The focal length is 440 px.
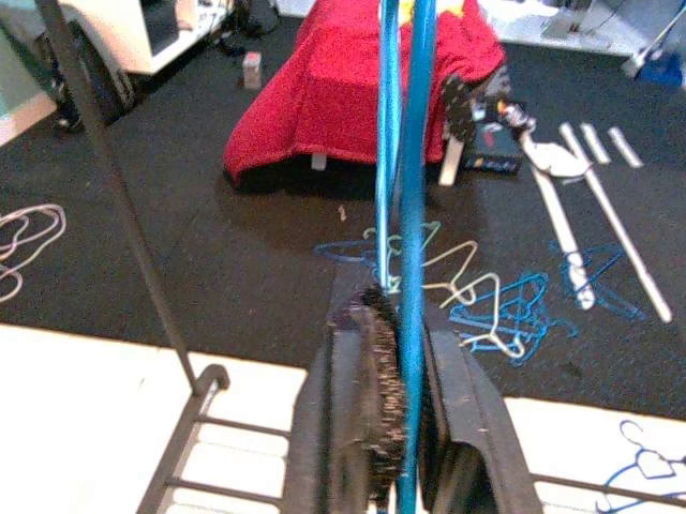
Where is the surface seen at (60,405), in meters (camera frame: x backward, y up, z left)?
(-0.853, -0.295, 0.552)

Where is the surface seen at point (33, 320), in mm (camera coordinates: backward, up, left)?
(-980, -149, 695)

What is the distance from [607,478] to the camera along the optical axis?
82.0cm

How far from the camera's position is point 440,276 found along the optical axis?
1.163 m

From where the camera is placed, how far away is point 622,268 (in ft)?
4.084

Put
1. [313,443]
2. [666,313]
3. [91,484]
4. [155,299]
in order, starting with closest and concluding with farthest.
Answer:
[313,443] < [155,299] < [91,484] < [666,313]

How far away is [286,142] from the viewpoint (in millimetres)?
1250

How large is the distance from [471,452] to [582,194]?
165.9cm

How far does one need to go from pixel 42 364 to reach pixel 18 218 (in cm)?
51.9

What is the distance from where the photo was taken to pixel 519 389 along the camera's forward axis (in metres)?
0.940

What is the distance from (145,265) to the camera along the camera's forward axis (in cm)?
54.1

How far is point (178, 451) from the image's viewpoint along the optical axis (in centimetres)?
70.4

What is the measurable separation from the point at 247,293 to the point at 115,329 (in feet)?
0.985

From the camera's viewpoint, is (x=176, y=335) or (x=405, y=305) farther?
(x=176, y=335)

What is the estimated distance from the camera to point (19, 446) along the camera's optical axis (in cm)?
79.7

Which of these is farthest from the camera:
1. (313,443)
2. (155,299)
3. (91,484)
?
(91,484)

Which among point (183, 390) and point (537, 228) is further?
point (537, 228)

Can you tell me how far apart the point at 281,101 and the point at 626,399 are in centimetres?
111.5

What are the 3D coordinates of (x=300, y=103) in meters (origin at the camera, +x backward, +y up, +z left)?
(-1.177, 0.406, 0.114)

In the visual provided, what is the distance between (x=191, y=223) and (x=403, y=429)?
1262 millimetres

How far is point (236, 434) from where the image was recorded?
0.831 meters

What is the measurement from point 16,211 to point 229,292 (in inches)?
27.26

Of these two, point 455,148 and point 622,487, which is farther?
point 455,148
